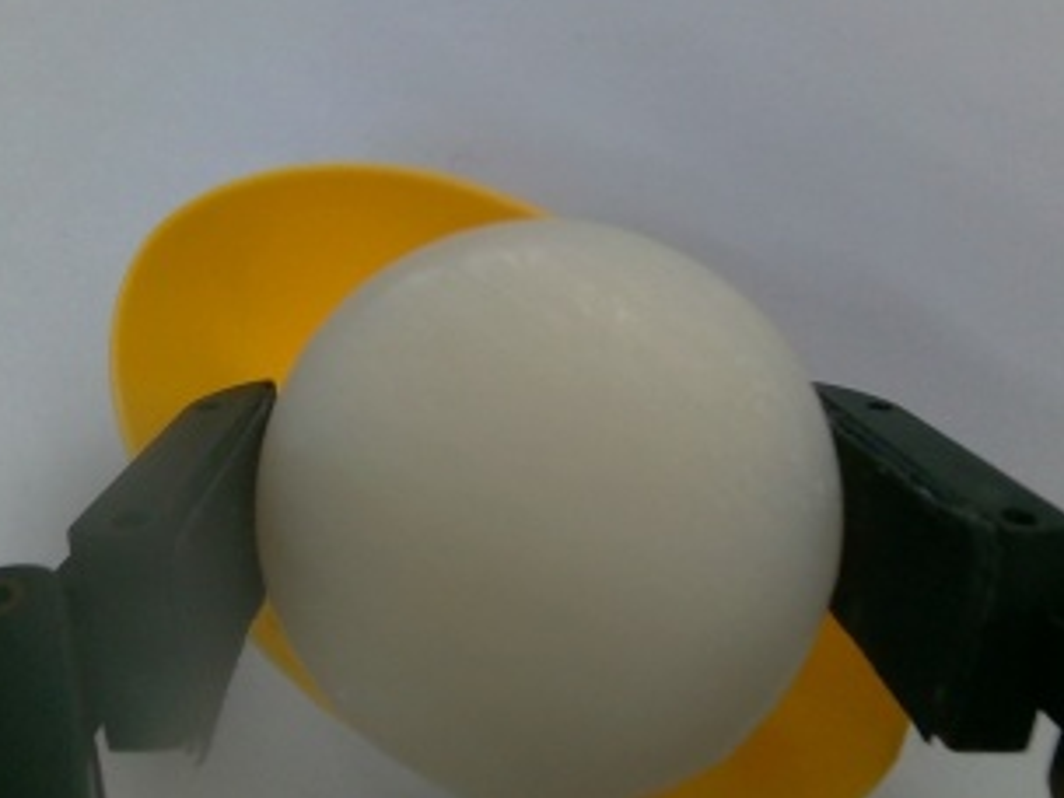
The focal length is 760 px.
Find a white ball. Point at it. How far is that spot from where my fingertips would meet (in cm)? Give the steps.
Where the fingertips would meet: pixel (527, 425), depth ≈ 11.2 cm
White ball: pixel (547, 481), depth ≈ 7.5 cm
Forward = object depth − fingertip depth = 7.5 − 11.2 = -3.7 cm
Right of the fingertips ≈ -0.1 cm
Down from the fingertips ≈ 0.3 cm
Straight-line distance = √(forward² + right² + down²) = √((-3.7)² + (-0.1)² + 0.3²) = 3.7 cm
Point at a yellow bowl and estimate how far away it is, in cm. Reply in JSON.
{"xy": [250, 264], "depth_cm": 13.2}
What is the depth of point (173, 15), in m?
0.203
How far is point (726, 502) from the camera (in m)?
0.075
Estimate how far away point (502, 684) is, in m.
0.077
